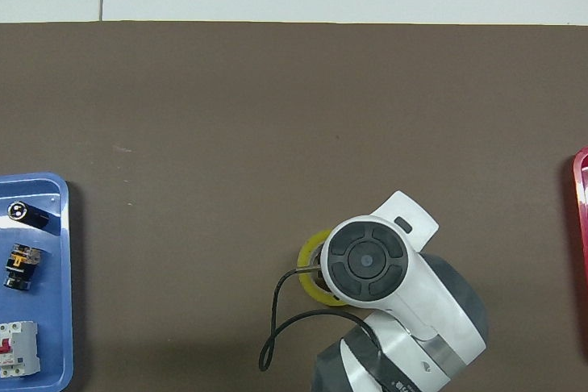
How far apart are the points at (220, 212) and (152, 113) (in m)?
0.20
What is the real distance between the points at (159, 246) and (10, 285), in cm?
22.5
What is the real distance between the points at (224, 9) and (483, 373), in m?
0.71
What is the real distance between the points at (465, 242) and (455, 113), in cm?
20.8
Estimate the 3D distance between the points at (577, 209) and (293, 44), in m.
0.52
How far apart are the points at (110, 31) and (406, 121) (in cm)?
49.9
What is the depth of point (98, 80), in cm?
88.5
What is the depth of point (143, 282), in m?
0.85
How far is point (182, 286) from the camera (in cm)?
85.0
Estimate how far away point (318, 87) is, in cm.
88.5
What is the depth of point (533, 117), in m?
0.88
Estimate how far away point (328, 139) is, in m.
0.88
